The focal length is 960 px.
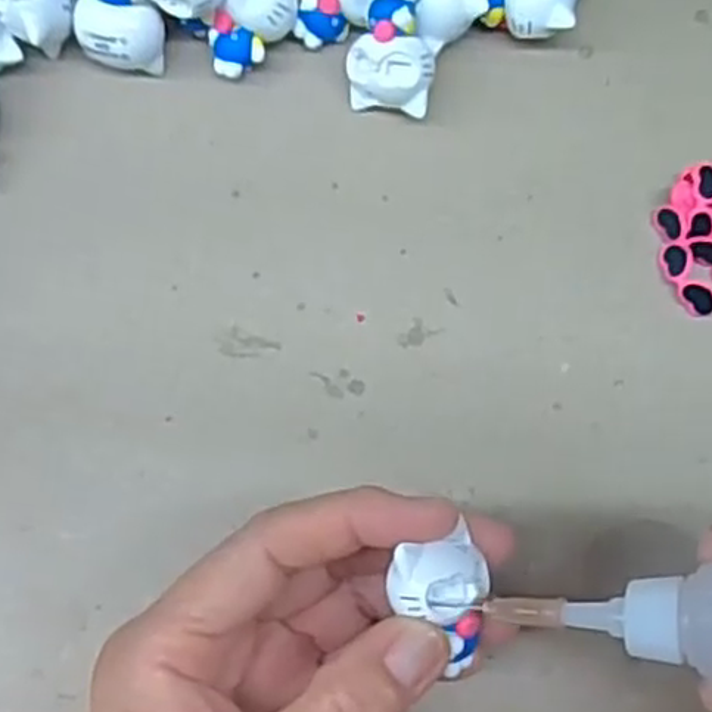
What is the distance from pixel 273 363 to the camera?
28.5 cm

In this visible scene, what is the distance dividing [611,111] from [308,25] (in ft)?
0.31

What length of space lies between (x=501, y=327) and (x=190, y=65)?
125mm

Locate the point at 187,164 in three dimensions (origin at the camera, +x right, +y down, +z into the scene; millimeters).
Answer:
(-50, -57, 302)

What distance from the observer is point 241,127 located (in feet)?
1.00

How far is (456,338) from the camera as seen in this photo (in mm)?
285

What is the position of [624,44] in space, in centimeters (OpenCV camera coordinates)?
(8.4, -9.7, 30.7)

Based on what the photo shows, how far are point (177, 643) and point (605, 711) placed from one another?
12.5 centimetres

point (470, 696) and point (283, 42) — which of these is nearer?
point (470, 696)

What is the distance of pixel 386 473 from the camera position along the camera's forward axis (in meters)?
0.28

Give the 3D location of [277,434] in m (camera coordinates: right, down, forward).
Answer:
(-0.022, 0.023, 0.280)

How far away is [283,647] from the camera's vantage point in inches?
9.46

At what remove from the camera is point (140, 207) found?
0.983ft

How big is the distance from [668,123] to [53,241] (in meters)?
0.19

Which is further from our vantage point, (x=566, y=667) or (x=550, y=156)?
(x=550, y=156)

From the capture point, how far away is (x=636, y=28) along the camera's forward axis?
30.9 cm

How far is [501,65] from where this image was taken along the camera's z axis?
0.997ft

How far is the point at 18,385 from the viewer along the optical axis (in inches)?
11.28

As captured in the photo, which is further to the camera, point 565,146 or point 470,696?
point 565,146

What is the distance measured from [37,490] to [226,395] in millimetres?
60

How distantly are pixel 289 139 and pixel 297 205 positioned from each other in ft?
0.07
